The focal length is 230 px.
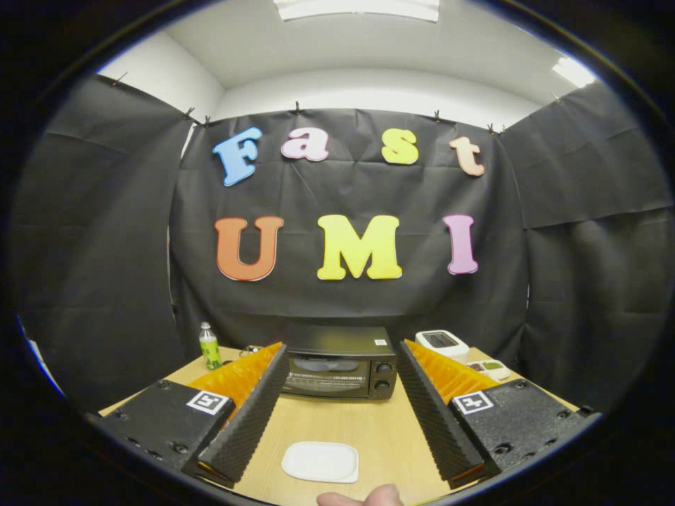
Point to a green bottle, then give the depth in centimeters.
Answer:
[210,346], 58.8 centimeters

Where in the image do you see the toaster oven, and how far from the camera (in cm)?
(339, 362), 48.5 cm

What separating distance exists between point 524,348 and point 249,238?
4.932 feet

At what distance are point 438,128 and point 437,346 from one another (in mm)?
1348

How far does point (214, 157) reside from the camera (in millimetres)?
1042

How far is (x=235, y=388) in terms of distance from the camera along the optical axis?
0.080 meters

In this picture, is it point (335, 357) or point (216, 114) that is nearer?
point (335, 357)

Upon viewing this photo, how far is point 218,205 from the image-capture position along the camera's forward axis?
3.245ft

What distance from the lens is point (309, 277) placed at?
920 millimetres

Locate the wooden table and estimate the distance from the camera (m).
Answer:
(382, 429), 0.369 m

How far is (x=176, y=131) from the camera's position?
0.880 meters

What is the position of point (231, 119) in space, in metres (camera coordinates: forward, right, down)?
(1.091, -0.668, -0.968)

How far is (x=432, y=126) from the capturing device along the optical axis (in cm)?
111.6

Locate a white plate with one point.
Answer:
[320,462]

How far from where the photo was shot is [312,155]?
1.050 metres

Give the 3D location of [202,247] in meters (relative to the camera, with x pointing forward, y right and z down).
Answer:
(0.923, -0.613, -0.037)

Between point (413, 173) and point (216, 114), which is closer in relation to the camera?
point (413, 173)

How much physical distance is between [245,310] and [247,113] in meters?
1.346

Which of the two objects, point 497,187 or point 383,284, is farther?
point 497,187

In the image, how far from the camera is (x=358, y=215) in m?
1.004

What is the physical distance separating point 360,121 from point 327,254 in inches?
34.86
